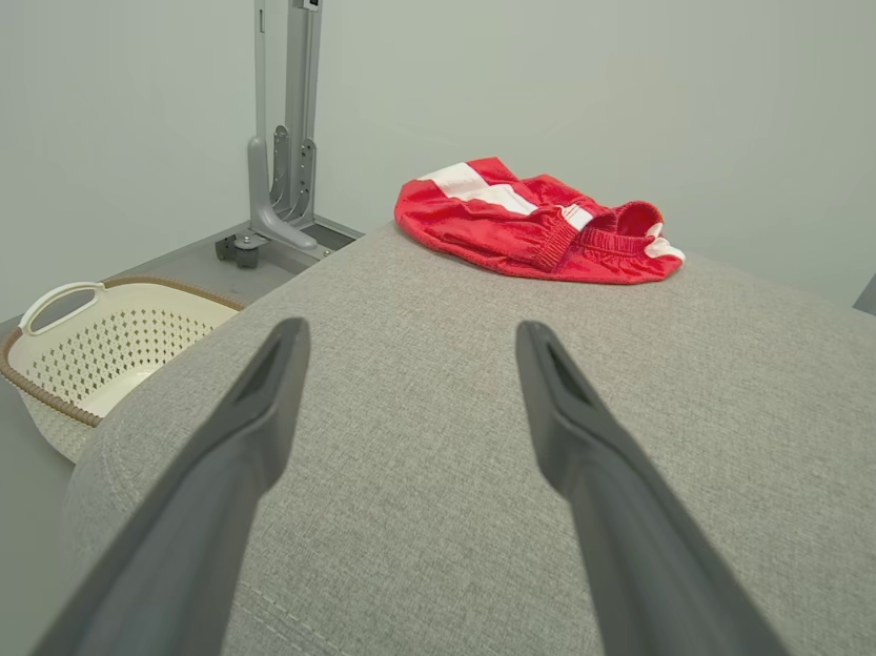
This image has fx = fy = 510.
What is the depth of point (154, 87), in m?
0.752
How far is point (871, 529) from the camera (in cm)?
23.6
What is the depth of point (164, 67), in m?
0.755
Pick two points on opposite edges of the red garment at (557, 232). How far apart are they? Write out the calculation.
Physical size ≈ 26.2 cm
Edge pixels: (403, 187), (676, 268)
Size in pixels = √((676 - 403)² + (268 - 187)²) = 285 px
